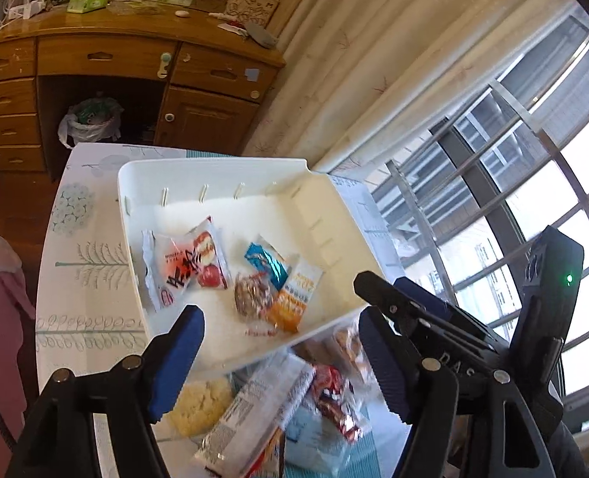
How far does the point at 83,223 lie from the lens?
26.8cm

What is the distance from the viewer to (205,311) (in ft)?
0.994

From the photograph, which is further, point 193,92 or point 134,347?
point 193,92

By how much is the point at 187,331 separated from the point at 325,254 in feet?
1.206

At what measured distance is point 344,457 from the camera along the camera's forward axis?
0.257m

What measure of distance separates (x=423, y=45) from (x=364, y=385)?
0.547 m

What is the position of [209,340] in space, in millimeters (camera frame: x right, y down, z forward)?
(-99, 120, 286)

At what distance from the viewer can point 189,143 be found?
35.95 inches

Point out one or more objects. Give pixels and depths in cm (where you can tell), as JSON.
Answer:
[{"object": "bagged waste bin", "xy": [91, 122], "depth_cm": 81.7}, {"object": "white plastic bin", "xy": [211, 163], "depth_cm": 32.5}, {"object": "wooden desk", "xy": [108, 57], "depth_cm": 50.2}, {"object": "barred window", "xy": [539, 166]}, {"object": "red apple-print packet", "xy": [189, 264], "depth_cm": 27.3}, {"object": "teal wrapper", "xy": [267, 264], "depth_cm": 36.1}]

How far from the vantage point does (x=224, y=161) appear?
333 mm

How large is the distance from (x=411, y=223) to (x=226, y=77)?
0.714 m

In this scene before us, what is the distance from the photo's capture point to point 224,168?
0.346 m

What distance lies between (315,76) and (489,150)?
0.481 m

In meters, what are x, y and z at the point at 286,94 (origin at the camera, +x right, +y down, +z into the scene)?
(-0.018, -0.446, 0.733)

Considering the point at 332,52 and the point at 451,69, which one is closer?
the point at 451,69

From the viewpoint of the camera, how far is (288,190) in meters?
0.476

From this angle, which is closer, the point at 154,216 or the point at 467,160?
the point at 154,216

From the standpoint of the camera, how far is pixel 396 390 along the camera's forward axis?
74 millimetres
